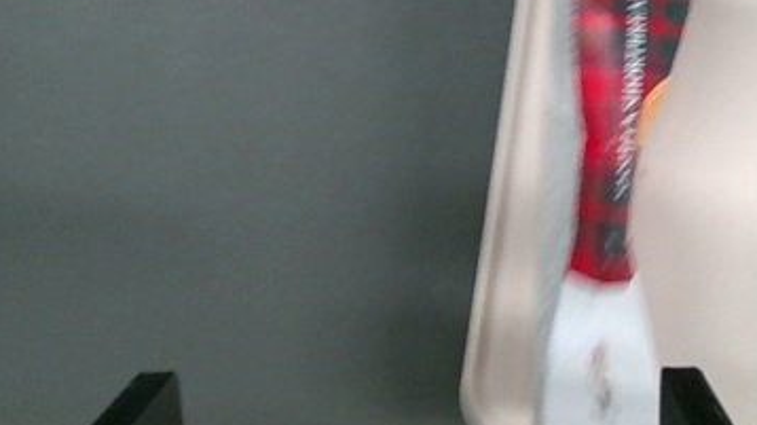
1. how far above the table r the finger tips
The drop is 0.209 m.
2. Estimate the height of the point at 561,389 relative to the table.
Its height is 0.102 m.
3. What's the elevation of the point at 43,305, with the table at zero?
It's 0.000 m up.
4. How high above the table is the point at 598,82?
It's 0.107 m up.
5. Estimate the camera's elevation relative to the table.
It's 0.368 m up.
